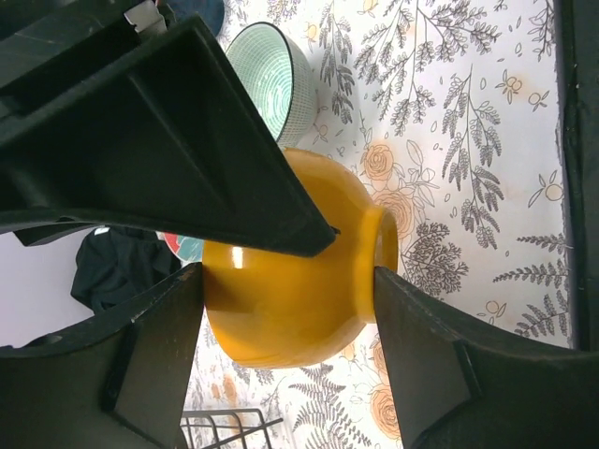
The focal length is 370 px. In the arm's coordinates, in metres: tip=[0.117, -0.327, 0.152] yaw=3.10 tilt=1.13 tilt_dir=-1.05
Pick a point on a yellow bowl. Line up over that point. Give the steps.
Yellow bowl: pixel (282, 311)
Going straight down, the gripper lands at: (288, 272)
Gap right in the image ≈ 0.012 m
Gap up in the image ≈ -0.011 m
Image right, in the arm's axes = (cos(yaw), sin(yaw)) = (cos(3.10), sin(3.10)) = (-0.999, 0.042)
Image up, in the arm's axes = (-sin(yaw), cos(yaw)) = (-0.042, -0.999)
Move = gap right · image right + gap up · image up = 0.012 · (-0.999, 0.042) + (-0.011) · (-0.042, -0.999) = (-0.012, 0.011) m
Target = tip + move = (0.117, -0.327) + (-0.012, 0.011) = (0.105, -0.316) m
Length of the move = √((-0.012)² + 0.011²) = 0.016 m
Lined up to begin with (within 0.02 m)? 0.016 < 0.02, so yes
